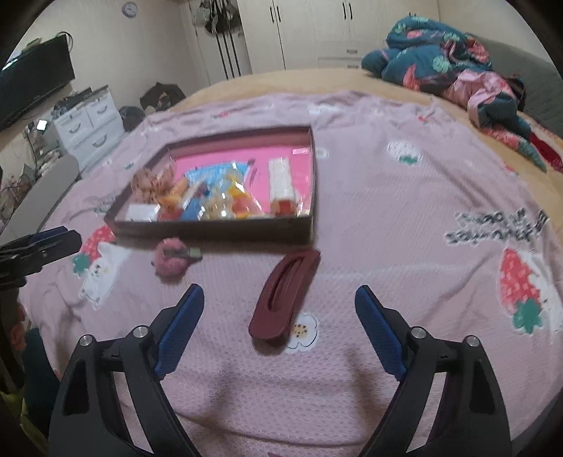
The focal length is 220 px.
- What's the spatial distance between pixel (x=342, y=86) and pixel (x=259, y=68)? Report lengths in centimetres. Digits only.
= 192.5
- What's the spatial distance between pixel (x=320, y=197) and pixel (x=143, y=170)? Report lengths in centimetres. Digits only.
= 28.1
- What's the spatial distance between pixel (x=262, y=137) and pixel (x=254, y=147)? Report lengths in centimetres. Digits only.
= 2.5
- Is the gap between the camera and pixel (x=342, y=86) smaller than 40 centimeters?
= no
- How far back from the lens is pixel (x=259, y=68)? Report lengths in centimetres. Digits only.
= 202.1
- Give me the range from the camera to pixel (x=262, y=137). Report lengths in centimetres. Digits only.
= 36.5
